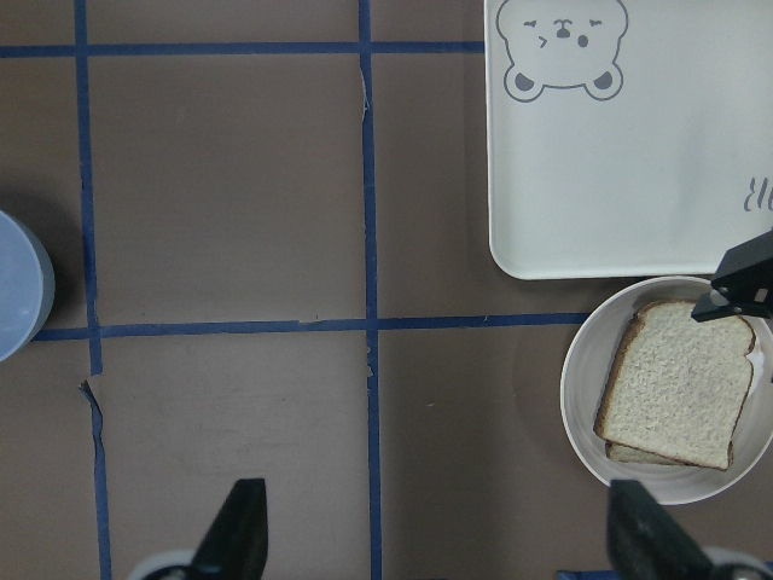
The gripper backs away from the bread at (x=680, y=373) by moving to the left.
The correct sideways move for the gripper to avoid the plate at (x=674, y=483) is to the left.
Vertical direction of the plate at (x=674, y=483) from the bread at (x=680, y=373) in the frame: down
